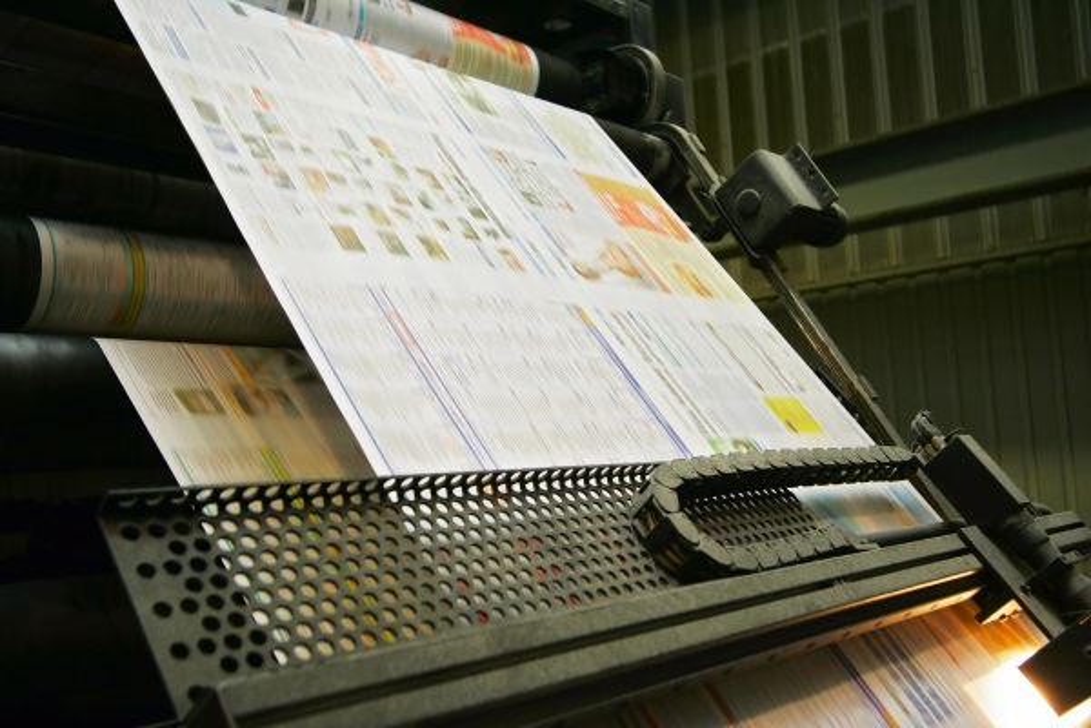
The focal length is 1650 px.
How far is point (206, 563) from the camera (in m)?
2.338
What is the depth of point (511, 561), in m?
2.603
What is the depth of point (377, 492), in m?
2.579
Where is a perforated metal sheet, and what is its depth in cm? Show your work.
Position in the image: (364, 563)
Edge pixels: (130, 590), (631, 535)
Size in pixels = sqrt((631 - 130)^2 + (590 - 535)^2) = 504 px
Actual size: about 75.0 cm
Depth = focal length * actual size / size in pixels = 1650 * 75.0 / 504 = 245.5 cm
